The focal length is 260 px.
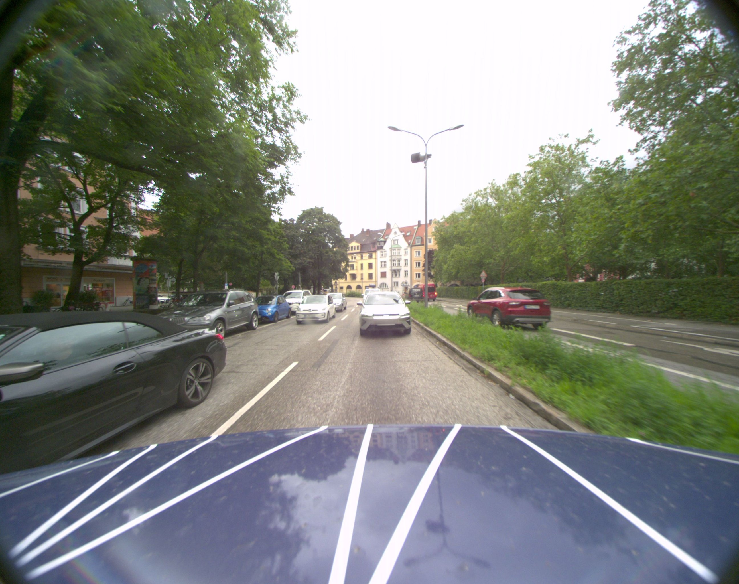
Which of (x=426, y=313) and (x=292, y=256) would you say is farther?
(x=292, y=256)

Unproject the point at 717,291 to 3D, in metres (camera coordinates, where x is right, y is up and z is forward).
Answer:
(13.43, 0.13, 10.06)

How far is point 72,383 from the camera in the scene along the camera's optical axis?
2.32 metres

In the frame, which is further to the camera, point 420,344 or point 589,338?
point 589,338

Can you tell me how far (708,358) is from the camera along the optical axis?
21.2ft

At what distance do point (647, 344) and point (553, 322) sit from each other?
273cm

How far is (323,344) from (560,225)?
24.5 m

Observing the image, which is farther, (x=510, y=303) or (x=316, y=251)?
(x=316, y=251)

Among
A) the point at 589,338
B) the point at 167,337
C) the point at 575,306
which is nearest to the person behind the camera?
the point at 167,337

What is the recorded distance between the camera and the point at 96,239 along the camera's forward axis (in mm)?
20420

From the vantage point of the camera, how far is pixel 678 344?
27.4ft

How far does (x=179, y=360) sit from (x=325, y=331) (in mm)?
7736

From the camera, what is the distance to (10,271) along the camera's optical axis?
783 cm

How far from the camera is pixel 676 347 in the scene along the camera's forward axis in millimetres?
7650

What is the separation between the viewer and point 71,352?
2.62 m

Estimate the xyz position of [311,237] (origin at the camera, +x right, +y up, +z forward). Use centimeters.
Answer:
(-992, 957, 4304)

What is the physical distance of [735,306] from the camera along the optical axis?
9593 millimetres

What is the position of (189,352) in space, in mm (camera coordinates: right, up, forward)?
(-2558, -802, 3657)

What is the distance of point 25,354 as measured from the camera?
2.12 m

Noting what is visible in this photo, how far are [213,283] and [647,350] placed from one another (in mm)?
53970

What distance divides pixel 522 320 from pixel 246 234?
18.4 m

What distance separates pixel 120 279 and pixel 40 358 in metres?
34.0

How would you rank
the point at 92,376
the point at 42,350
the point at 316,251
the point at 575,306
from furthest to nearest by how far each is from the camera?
the point at 316,251, the point at 575,306, the point at 92,376, the point at 42,350
